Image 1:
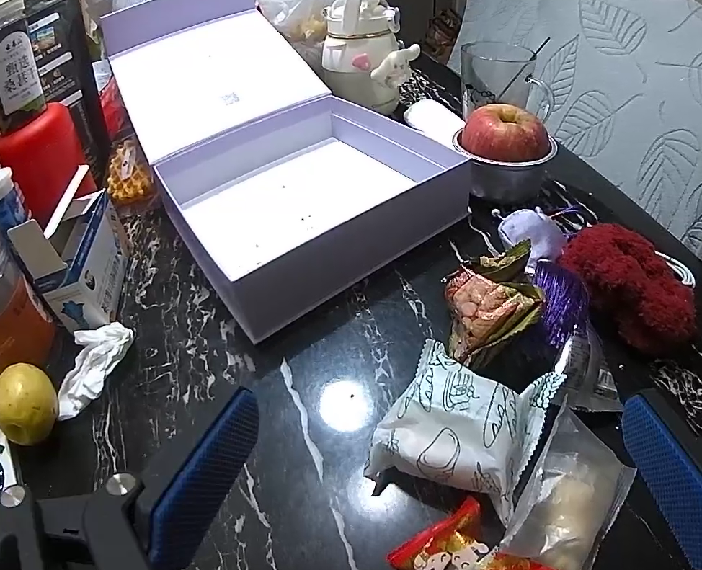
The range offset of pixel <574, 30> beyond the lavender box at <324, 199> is 8.9 centimetres.
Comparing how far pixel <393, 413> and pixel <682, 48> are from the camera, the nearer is pixel <393, 413>.
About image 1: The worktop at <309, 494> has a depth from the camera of 22.9 centimetres.
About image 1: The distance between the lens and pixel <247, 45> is 49.9 centimetres.
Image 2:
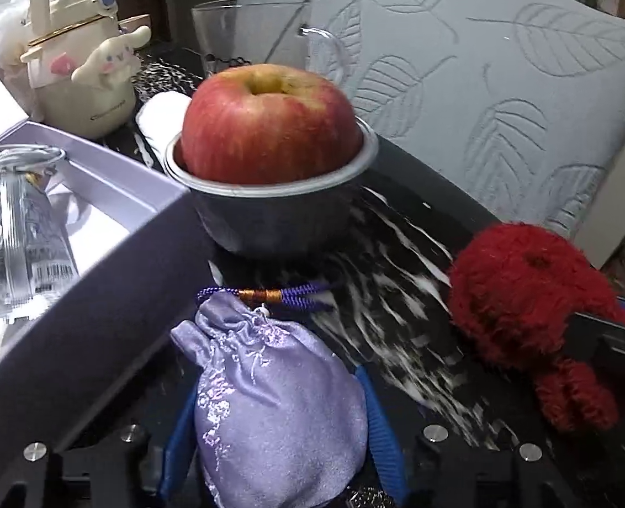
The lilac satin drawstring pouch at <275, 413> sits 8.1 centimetres from the camera.
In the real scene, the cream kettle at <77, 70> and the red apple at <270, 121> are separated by 20.5 centimetres, point to point.
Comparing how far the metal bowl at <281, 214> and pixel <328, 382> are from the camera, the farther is the metal bowl at <281, 214>.
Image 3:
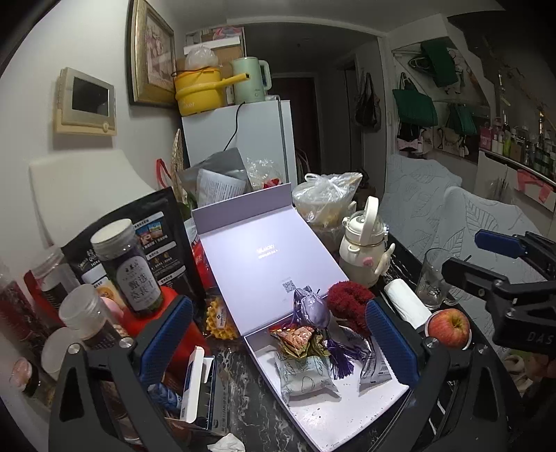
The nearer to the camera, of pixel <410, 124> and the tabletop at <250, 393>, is the tabletop at <250, 393>.
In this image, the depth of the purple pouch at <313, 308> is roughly 30.4 centimetres.
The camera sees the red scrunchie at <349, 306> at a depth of 29.1 centimetres.
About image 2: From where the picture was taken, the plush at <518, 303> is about 10.6 centimetres away.
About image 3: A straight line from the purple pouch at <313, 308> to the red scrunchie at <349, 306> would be 5.5 centimetres long.
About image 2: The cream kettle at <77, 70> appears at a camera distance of 18.8 centimetres.
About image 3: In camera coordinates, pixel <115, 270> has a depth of 18.5 centimetres.
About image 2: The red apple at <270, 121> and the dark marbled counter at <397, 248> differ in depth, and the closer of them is the red apple.
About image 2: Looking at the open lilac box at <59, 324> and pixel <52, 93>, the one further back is pixel <52, 93>.
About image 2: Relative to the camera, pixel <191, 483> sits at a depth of 9.6 centimetres.
